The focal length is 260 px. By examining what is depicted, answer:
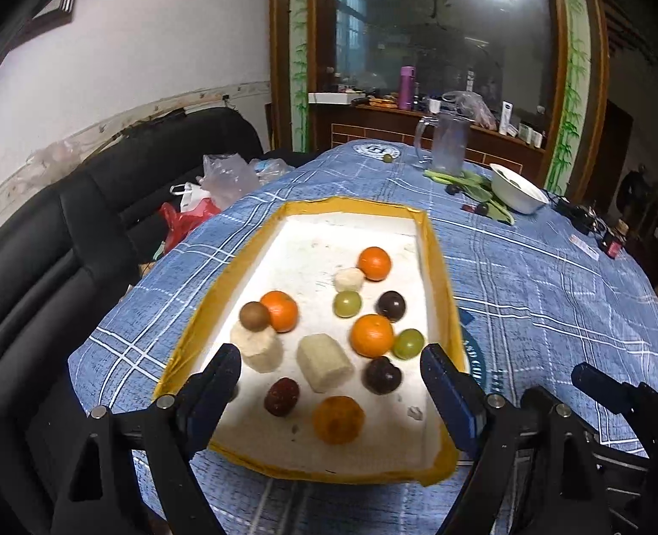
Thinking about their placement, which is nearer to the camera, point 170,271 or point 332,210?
point 170,271

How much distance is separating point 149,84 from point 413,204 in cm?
126.6

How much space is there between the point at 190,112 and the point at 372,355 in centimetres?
142.3

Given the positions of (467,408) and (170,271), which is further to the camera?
(170,271)

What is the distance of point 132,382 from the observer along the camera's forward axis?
0.154 metres

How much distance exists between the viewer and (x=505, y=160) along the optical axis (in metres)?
0.940

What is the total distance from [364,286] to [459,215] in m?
0.227

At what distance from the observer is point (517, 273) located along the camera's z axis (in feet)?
0.916

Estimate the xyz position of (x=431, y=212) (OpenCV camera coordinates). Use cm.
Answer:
(15.7, -8.6, 37.6)

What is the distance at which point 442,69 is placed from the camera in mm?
935

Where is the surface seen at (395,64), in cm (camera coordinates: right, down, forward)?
(34.3, -107.0, 104.3)

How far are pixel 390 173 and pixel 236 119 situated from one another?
1.004 m

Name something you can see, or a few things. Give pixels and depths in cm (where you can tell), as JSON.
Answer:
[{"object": "red date", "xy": [281, 395], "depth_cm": 15.9}, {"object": "dull orange fruit", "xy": [337, 418], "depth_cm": 13.8}, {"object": "glass mug", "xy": [447, 144]}, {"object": "brown round fruit", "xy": [254, 315], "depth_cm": 17.8}, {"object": "white bowl", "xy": [517, 192], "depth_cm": 38.8}, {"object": "yellow-rimmed tray", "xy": [439, 260], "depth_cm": 23.3}]

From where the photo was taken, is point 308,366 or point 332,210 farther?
point 332,210

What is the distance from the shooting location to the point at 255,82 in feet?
4.417

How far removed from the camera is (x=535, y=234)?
360 millimetres

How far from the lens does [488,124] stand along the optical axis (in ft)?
2.913

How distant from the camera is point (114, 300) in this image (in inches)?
24.88
